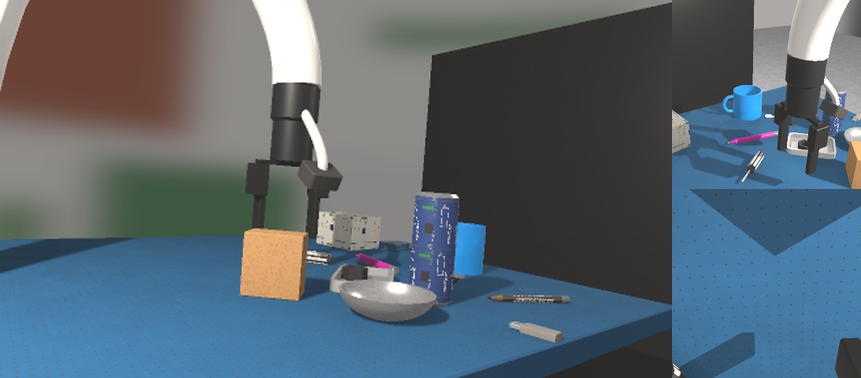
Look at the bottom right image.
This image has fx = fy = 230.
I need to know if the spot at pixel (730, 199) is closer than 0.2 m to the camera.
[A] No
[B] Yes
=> [B] Yes
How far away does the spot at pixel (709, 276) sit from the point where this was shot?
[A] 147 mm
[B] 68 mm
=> [A] 147 mm
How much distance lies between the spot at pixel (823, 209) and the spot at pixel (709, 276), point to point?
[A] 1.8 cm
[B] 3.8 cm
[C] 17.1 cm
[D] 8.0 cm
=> [D] 8.0 cm
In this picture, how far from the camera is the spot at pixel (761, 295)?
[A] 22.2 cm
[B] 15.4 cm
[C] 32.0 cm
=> [B] 15.4 cm
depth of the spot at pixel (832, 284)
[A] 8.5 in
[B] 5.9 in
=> [B] 5.9 in
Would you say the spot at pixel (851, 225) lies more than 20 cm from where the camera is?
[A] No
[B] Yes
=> [A] No
